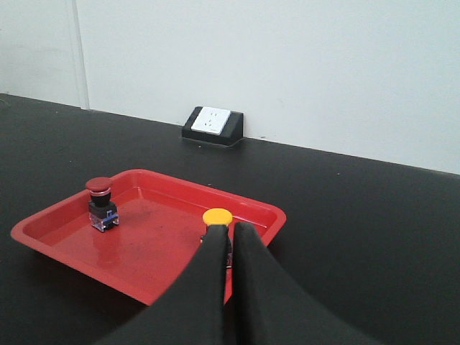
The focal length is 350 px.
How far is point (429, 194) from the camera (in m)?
0.702
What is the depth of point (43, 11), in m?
1.156
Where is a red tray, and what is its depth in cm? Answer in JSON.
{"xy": [139, 255], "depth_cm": 49.5}
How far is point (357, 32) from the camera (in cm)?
77.8
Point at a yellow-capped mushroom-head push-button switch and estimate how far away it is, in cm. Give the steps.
Pixel: (214, 215)
Edges: (203, 217), (232, 217)
Size in pixels = 232 − 203 = 29 px
True size ≈ 3.8 cm
Distance = focal length × true size / size in pixels = 350 × 3.8 / 29 = 45.9 cm
